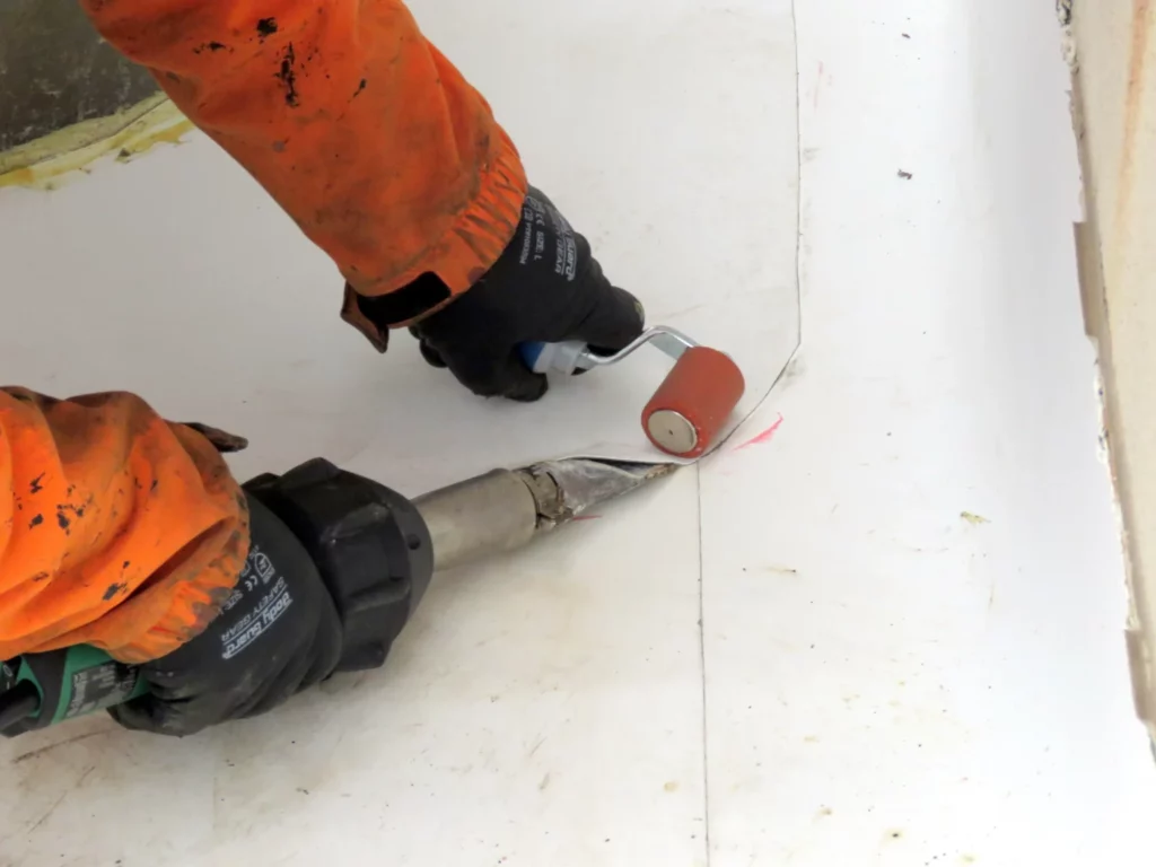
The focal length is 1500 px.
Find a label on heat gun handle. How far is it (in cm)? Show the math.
Pixel: (99, 688)
Opposite edges: (60, 716), (139, 670)
Size in pixels = √((139 - 60)² + (716 - 670)²) = 91 px
True size ≈ 3.8 cm
Depth = focal length · true size / size in pixels = 1500 · 3.8 / 91 = 62.6 cm
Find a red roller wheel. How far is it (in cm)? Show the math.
Pixel: (693, 402)
Opposite edges: (662, 448), (725, 355)
Size in pixels = √((725 - 662)² + (448 - 355)²) = 112 px
True size ≈ 5.5 cm
Depth = focal length · true size / size in pixels = 1500 · 5.5 / 112 = 73.7 cm
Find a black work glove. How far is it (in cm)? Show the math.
Pixel: (526, 307)
Opposite edges: (429, 361), (600, 269)
Size in pixels = √((600 - 429)² + (361 - 269)²) = 194 px
True size ≈ 9.4 cm
Depth = focal length · true size / size in pixels = 1500 · 9.4 / 194 = 72.7 cm
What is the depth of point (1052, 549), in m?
0.674
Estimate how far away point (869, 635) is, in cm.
67.9
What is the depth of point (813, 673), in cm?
67.5
